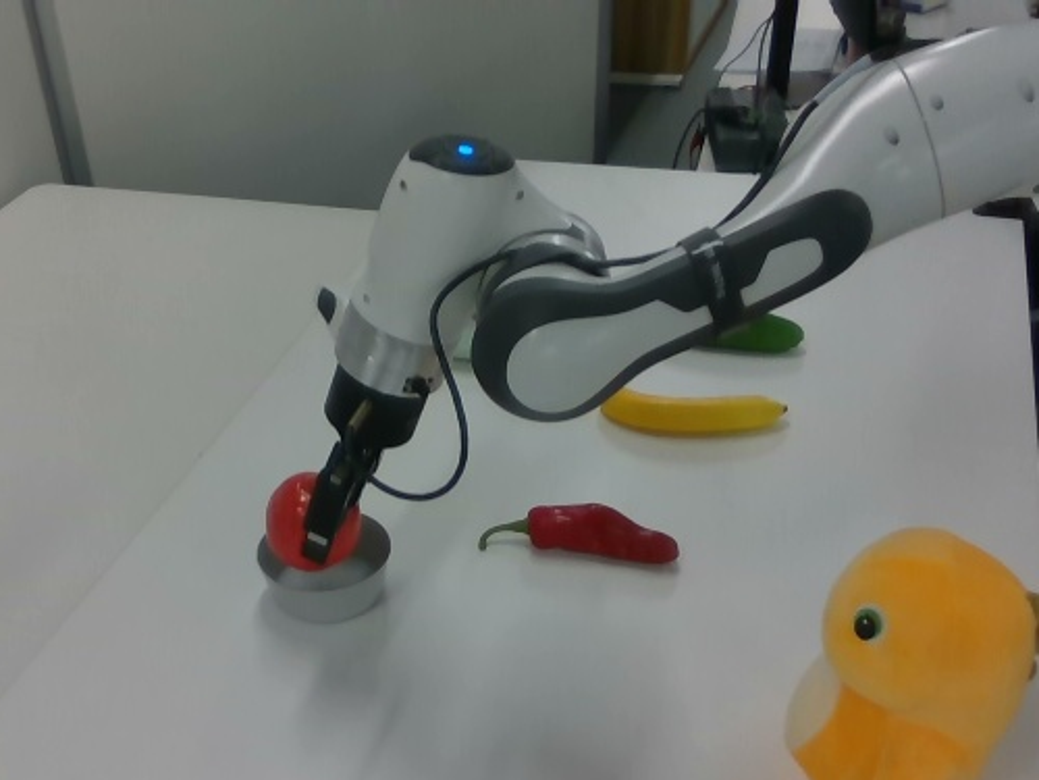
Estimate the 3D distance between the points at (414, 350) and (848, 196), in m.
0.302
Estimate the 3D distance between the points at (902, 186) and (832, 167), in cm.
4.9
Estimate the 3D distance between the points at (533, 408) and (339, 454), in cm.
19.4
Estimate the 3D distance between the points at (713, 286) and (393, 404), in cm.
25.6
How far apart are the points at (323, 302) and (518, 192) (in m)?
0.190
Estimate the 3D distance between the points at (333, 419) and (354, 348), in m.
0.069
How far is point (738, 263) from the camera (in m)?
0.786
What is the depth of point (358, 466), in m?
0.974
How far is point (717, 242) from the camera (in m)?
0.788
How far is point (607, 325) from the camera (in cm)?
79.9
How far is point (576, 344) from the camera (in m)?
0.800
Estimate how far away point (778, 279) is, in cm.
79.4
